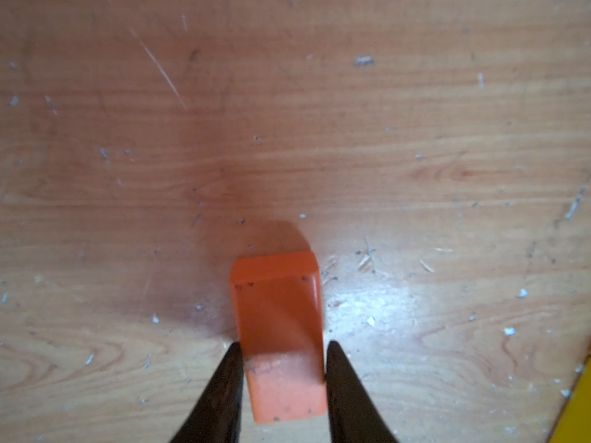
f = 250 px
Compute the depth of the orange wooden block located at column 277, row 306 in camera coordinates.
82 mm

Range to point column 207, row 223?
85 mm

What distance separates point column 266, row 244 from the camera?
90 mm

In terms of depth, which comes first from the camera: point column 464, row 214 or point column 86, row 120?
point column 86, row 120

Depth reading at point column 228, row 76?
72 mm

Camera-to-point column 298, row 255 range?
89 mm

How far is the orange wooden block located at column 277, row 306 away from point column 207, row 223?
36 mm

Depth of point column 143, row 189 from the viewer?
80 mm

